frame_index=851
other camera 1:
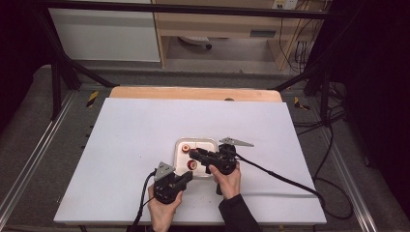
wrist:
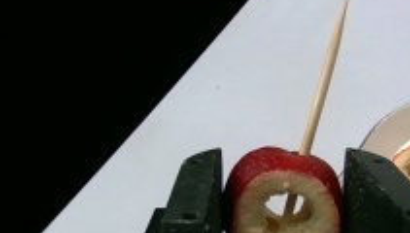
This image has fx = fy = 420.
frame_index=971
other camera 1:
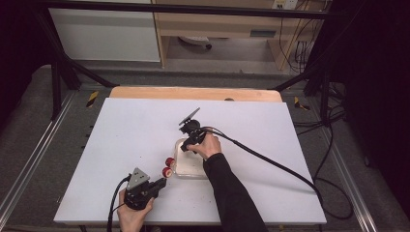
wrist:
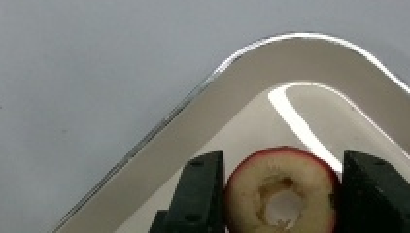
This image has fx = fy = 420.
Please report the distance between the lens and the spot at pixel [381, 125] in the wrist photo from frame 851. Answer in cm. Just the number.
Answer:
21.6
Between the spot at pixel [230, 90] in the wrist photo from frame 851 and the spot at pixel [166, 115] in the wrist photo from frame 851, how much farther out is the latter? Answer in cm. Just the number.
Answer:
6.7
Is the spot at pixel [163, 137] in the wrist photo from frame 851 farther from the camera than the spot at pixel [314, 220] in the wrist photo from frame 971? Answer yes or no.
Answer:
yes
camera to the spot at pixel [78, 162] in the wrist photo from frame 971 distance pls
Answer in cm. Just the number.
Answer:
14.6
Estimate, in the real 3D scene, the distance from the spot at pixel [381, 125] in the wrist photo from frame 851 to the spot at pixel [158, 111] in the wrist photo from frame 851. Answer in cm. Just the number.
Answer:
32.6
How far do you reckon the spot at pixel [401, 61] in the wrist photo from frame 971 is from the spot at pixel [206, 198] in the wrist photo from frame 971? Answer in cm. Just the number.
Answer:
8.4
